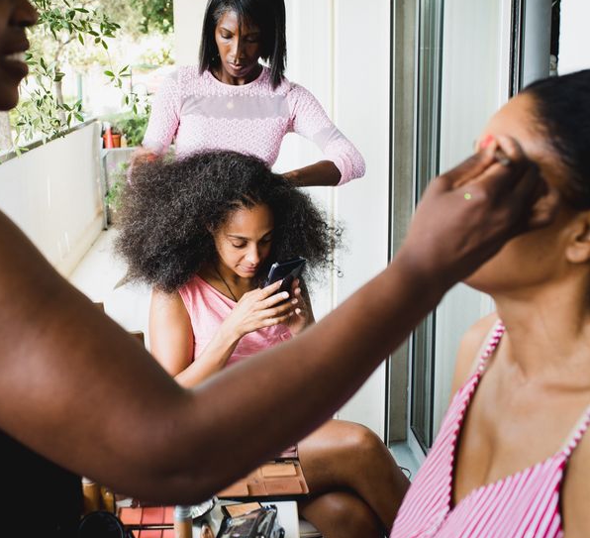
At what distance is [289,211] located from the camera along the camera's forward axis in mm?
2794

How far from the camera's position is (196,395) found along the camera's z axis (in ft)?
2.09

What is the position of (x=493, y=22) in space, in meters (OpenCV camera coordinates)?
(0.59, -0.73, 2.36)

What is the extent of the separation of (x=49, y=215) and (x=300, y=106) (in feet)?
15.7

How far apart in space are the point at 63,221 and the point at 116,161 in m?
2.70

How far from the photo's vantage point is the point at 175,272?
2635 mm

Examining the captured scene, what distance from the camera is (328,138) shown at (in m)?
3.02

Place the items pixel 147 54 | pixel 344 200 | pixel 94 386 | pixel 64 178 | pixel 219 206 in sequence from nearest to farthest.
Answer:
pixel 94 386, pixel 219 206, pixel 344 200, pixel 64 178, pixel 147 54

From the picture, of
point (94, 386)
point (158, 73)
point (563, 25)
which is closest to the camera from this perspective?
point (94, 386)

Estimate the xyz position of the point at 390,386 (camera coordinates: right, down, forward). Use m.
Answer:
(0.46, 0.56, 3.87)

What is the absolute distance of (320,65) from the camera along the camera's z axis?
3.78 meters

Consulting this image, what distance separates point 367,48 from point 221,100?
3.14 feet

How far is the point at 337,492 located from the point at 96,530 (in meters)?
0.83

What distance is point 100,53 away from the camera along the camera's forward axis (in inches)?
504

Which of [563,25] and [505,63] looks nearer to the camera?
[563,25]

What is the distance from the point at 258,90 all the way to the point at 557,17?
4.41 feet

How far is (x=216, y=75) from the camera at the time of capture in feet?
9.86

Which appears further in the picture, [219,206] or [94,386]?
[219,206]

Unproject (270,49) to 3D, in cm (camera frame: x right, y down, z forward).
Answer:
(-9, -81, 292)

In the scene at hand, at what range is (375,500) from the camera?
244 centimetres

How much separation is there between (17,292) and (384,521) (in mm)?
2041

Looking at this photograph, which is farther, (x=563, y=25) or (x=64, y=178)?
(x=64, y=178)

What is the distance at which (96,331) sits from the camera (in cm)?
63
